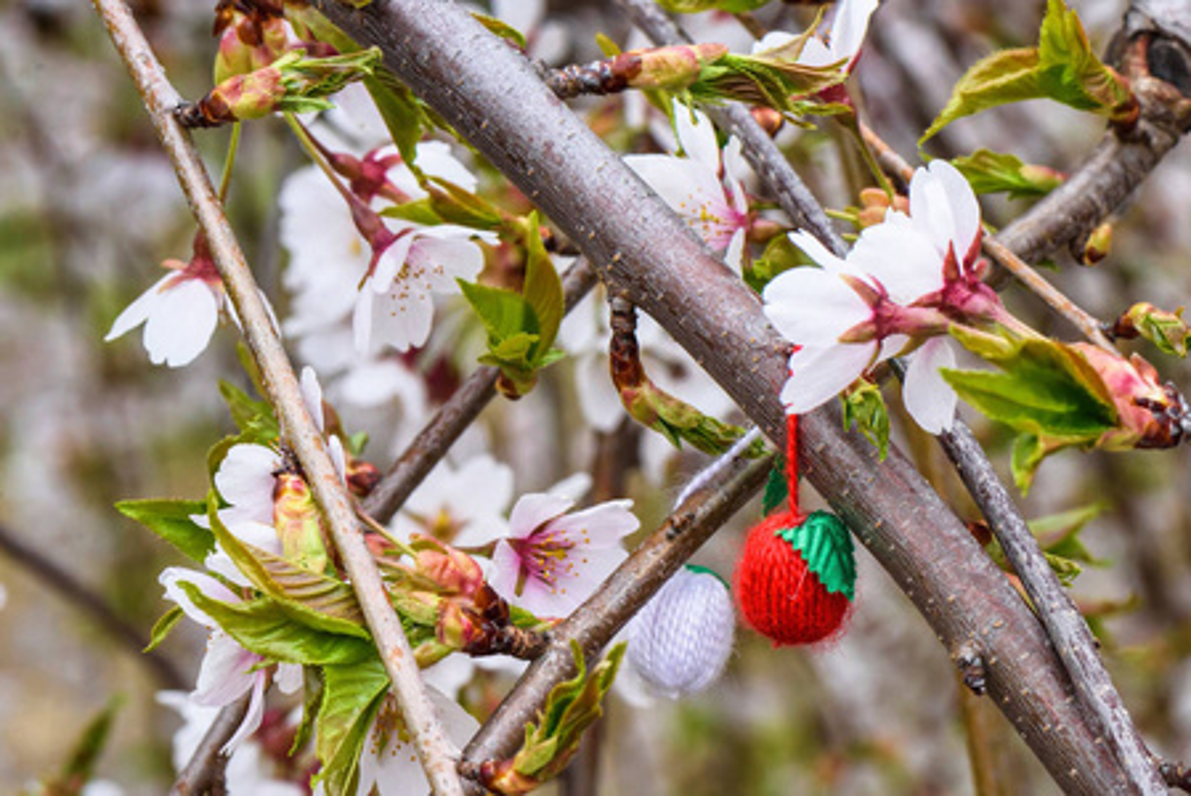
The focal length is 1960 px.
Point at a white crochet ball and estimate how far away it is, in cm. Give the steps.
Pixel: (683, 635)
Endpoints: (659, 693), (712, 574)
Size in the image = √((712 − 659)² + (693 − 574)²) = 130 px
Actual size ≈ 2.6 cm
Distance from the camera = focal length × actual size / size in the image = 1960 × 2.6 / 130 = 39.2 cm
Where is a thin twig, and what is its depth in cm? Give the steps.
Pixel: (616, 606)
Endpoints: (468, 757), (767, 457)
Size in the image = √((767 − 468)² + (757 − 457)²) = 424 px
Actual size ≈ 7.8 cm
Distance from the camera = focal length × actual size / size in the image = 1960 × 7.8 / 424 = 36.1 cm
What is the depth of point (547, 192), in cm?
35.7
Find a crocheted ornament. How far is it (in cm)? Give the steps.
Pixel: (797, 569)
Endpoints: (797, 417), (797, 643)
Size in the image = 643 − 417 = 226 px
Actual size ≈ 4.2 cm
Distance from the camera = focal length × actual size / size in the image = 1960 × 4.2 / 226 = 36.4 cm
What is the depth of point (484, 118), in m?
0.36
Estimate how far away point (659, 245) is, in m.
0.35
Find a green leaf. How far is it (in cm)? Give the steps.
Pixel: (279, 632)
Endpoints: (179, 585), (364, 659)
Size in the image = √((364 − 179)² + (659 − 585)²) = 199 px
Actual size ≈ 3.3 cm
Distance from the camera = focal length × actual size / size in the image = 1960 × 3.3 / 199 = 32.5 cm
